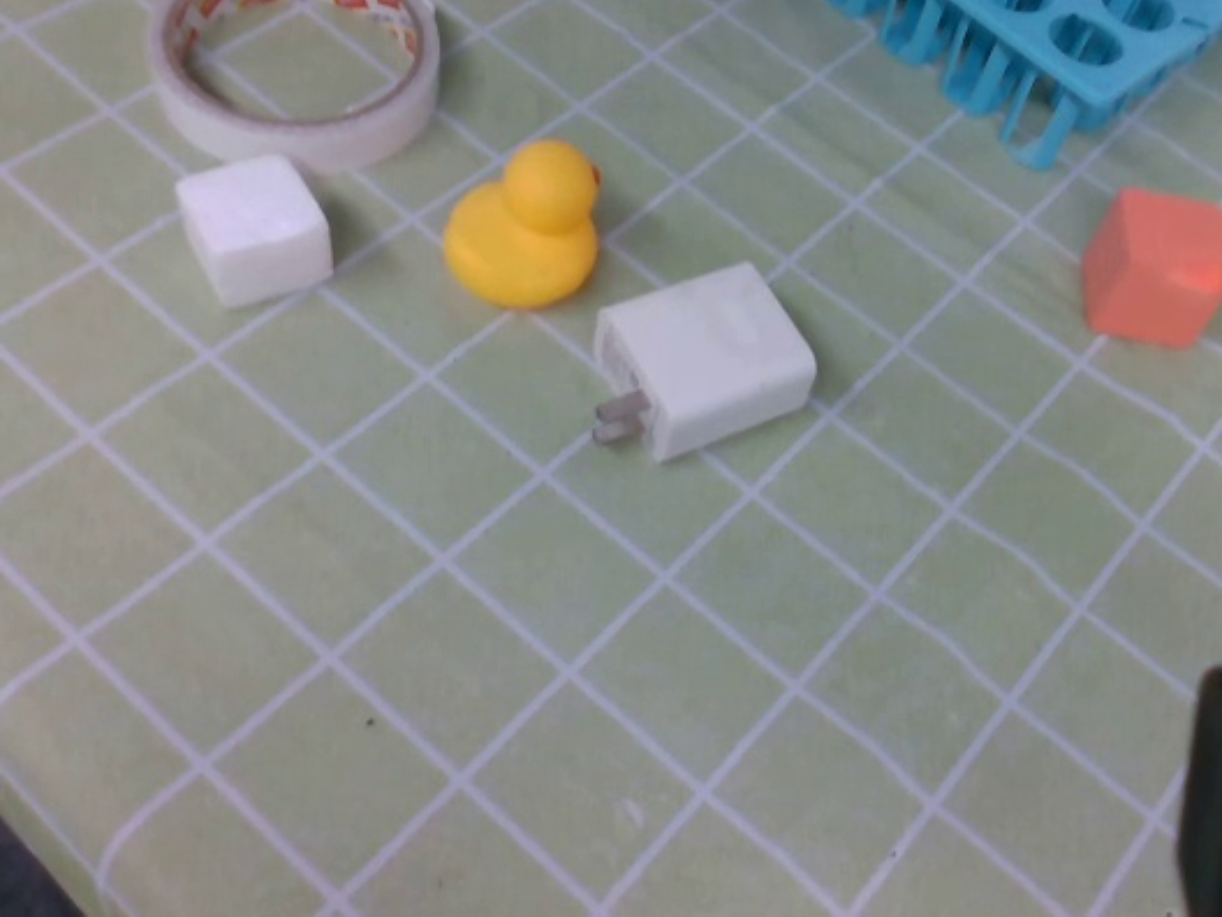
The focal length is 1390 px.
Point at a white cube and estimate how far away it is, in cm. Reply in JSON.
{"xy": [253, 225], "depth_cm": 41.4}
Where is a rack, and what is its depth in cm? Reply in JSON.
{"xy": [1088, 24], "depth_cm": 50.8}
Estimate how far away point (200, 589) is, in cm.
37.7
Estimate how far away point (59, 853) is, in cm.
33.6
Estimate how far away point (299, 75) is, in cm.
48.7
